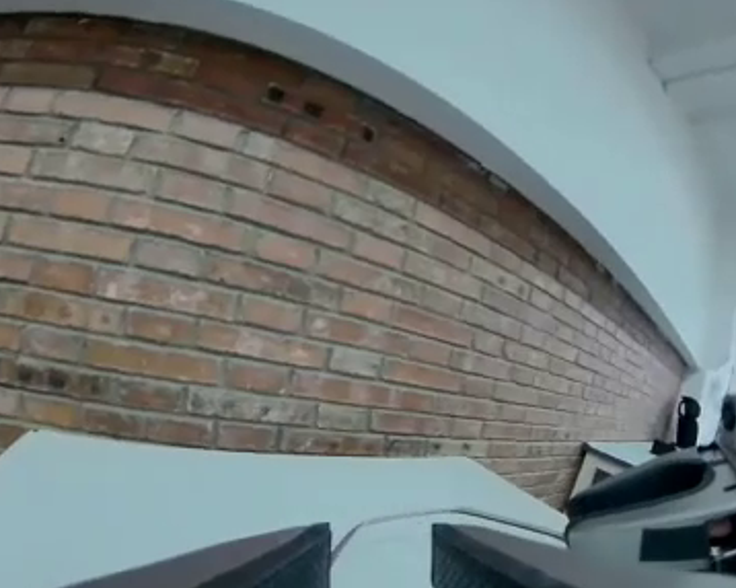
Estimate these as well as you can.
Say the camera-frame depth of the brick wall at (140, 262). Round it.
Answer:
I'd say 48 centimetres.
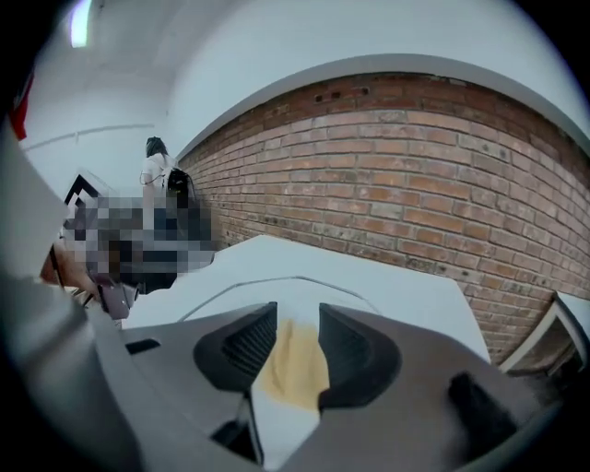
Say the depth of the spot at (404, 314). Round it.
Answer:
I'd say 23 centimetres.
